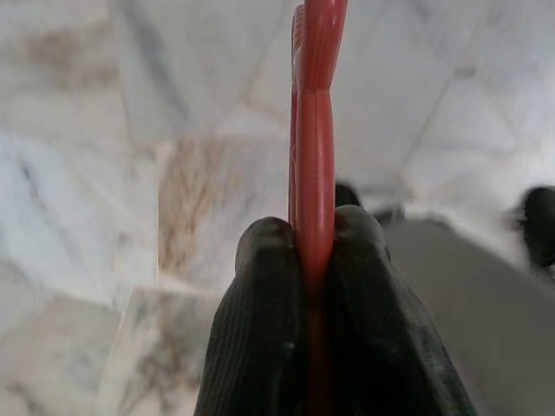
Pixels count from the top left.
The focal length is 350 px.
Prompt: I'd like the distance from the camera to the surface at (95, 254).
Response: Approximately 717 mm.

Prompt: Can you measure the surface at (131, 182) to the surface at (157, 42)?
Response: Approximately 269 mm.

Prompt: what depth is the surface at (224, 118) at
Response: Approximately 646 mm.

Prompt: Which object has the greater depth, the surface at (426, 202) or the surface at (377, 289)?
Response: The surface at (426, 202).

